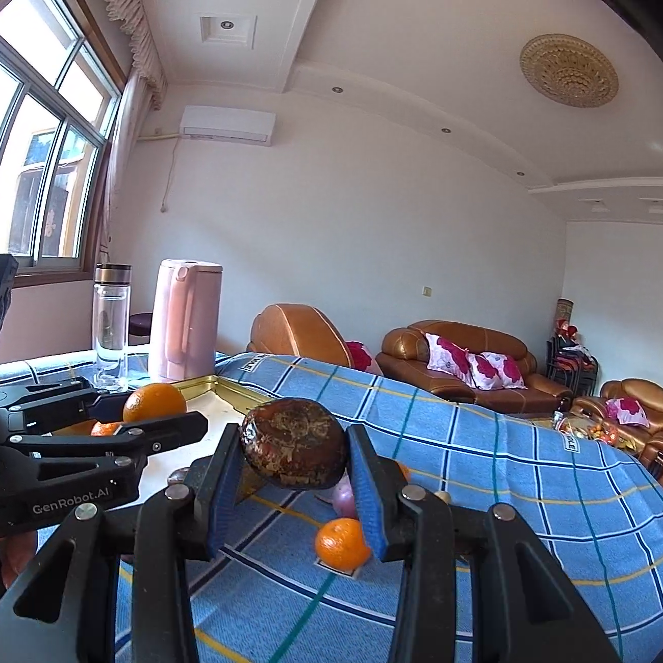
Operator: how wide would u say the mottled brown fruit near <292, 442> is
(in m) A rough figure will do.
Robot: 0.04 metres wide.
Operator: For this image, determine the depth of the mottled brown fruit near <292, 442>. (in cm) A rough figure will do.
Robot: 10 centimetres or so.
